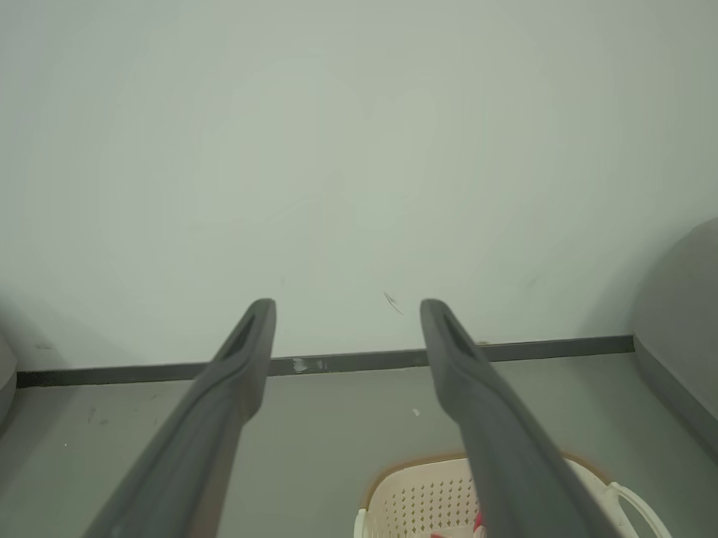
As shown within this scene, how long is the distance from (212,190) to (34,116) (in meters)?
0.28

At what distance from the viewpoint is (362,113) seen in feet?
1.70

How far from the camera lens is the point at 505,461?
0.07 m

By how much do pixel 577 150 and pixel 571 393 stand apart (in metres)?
0.43

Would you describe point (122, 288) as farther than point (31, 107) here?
Yes

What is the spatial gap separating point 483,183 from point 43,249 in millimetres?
757

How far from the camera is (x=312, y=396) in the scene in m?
0.71

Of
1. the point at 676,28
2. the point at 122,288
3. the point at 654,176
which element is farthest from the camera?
the point at 122,288

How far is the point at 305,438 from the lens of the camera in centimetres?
62.7

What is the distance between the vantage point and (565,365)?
2.388 feet

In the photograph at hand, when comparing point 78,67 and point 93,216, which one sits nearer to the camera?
point 78,67

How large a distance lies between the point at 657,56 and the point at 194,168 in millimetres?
678

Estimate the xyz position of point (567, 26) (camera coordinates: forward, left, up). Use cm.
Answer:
(45.8, -27.2, 31.7)

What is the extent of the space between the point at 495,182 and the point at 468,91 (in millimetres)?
144

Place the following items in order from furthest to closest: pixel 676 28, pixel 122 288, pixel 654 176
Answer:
1. pixel 122 288
2. pixel 654 176
3. pixel 676 28

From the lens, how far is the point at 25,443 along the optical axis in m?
0.63

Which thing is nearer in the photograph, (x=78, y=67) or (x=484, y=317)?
(x=78, y=67)

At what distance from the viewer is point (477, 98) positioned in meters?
0.51

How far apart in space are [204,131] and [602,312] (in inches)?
30.10

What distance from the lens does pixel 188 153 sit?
544 mm

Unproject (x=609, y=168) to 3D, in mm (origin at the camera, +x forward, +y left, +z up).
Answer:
(554, -386, 155)

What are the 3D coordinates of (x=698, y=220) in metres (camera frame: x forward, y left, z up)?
(0.593, -0.569, 0.081)

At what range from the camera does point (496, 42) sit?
1.545ft
